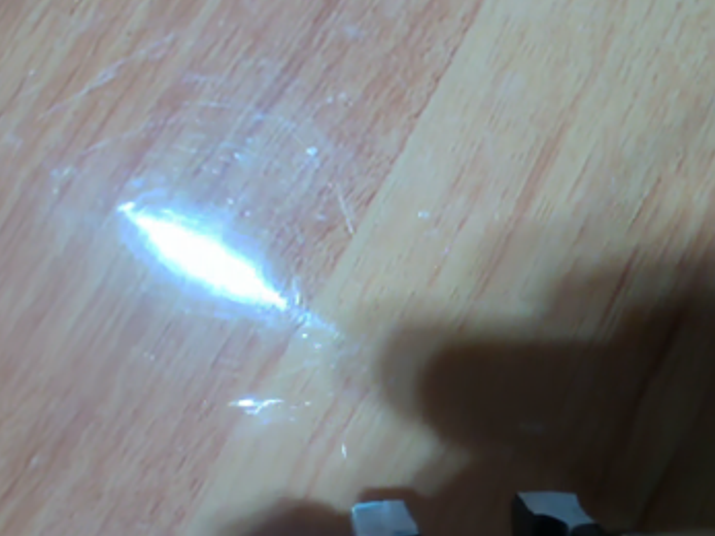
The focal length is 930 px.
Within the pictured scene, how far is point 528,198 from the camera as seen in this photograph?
242 mm

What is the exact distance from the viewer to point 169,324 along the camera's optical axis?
0.776 ft

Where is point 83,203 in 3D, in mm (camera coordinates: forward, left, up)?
(236, 70, 17)

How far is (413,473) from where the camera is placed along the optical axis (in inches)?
9.39

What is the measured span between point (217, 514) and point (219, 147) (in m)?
0.094

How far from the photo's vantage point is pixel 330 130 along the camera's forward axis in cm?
24.0

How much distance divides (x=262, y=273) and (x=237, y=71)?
52 millimetres

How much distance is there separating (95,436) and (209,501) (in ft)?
0.111

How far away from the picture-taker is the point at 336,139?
24.0 centimetres

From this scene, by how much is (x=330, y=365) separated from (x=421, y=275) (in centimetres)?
3.3

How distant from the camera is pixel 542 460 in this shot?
0.788 ft

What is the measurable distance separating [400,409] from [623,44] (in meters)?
0.108

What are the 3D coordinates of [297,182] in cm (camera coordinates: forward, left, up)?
(23.9, 1.5, 2.2)

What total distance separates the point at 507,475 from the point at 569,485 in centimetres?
1.6

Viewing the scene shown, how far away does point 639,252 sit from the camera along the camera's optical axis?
0.797 ft

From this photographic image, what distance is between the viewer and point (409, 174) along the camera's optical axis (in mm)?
241

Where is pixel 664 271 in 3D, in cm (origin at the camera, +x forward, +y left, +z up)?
(24.3, -7.8, -0.1)

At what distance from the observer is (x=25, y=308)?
0.770 ft
